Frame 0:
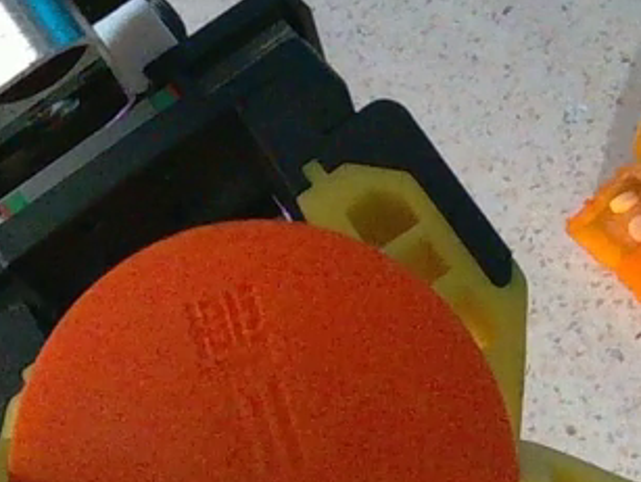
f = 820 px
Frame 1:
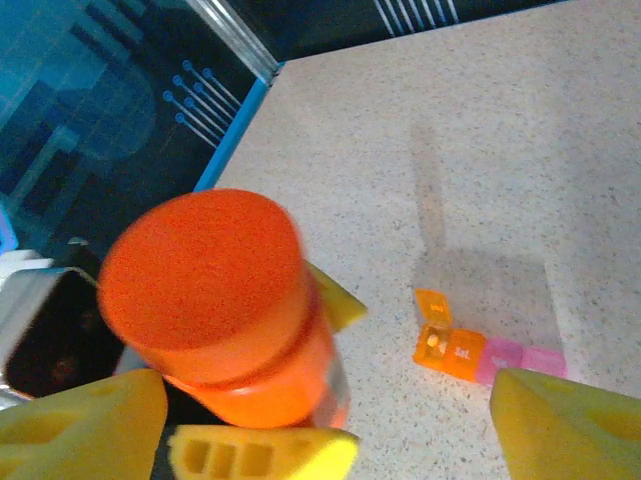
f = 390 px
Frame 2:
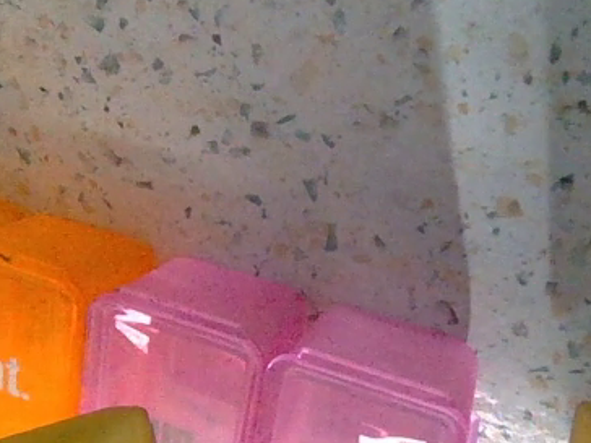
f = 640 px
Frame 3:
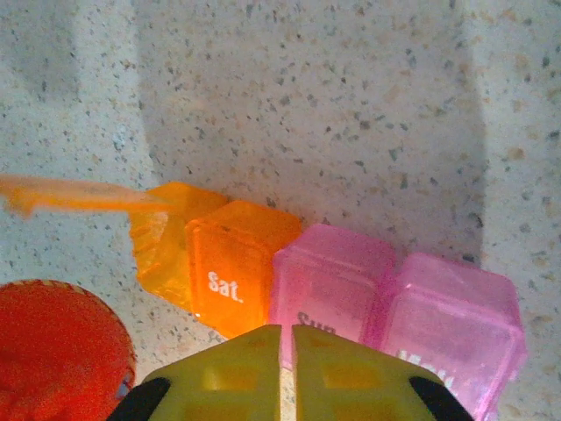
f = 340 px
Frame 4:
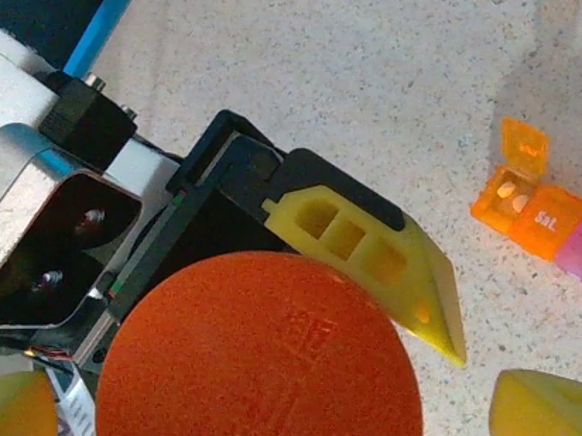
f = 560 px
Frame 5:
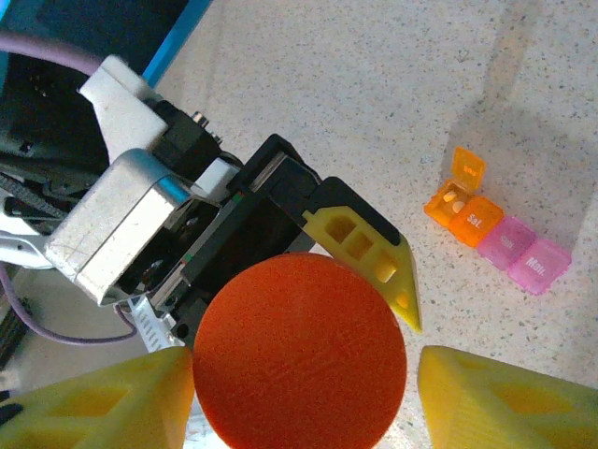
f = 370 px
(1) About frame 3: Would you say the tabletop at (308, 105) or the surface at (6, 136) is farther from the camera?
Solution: The surface at (6, 136).
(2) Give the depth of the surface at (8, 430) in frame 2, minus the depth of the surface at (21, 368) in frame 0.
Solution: -34 mm.
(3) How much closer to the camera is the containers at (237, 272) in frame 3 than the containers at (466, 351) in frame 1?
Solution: 224 mm.
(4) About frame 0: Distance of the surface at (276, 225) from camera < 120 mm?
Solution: Yes.
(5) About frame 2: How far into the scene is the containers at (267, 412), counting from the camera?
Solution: Roughly 88 mm.
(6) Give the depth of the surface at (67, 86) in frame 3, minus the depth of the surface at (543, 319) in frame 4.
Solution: -168 mm.
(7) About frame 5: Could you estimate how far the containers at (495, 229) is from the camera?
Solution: Roughly 295 mm.
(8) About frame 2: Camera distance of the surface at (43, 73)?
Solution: Roughly 115 mm.
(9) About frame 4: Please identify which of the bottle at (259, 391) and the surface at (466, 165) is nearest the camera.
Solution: The bottle at (259, 391).
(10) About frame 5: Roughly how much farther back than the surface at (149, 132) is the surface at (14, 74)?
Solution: Roughly 29 mm.
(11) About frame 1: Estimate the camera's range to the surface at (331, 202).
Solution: Roughly 533 mm.
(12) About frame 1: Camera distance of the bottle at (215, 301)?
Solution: Roughly 87 mm.
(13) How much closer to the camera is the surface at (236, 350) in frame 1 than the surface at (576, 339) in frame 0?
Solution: 274 mm.
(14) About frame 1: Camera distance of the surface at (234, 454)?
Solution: Roughly 128 mm.
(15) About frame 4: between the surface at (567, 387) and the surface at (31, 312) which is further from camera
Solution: The surface at (31, 312).
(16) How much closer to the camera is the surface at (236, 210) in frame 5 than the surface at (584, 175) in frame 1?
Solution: 197 mm.
